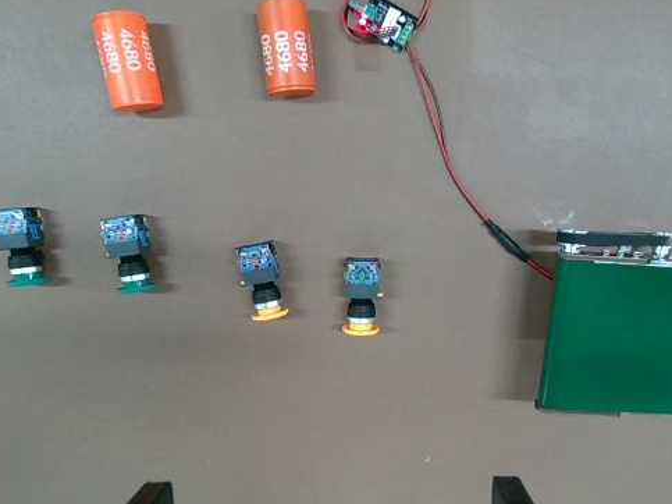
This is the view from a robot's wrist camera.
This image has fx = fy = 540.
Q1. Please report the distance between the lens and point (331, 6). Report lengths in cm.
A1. 53.0 centimetres

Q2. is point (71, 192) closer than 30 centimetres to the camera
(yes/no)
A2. no

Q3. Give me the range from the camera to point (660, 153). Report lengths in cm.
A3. 52.9 centimetres

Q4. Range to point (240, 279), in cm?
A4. 57.6 centimetres

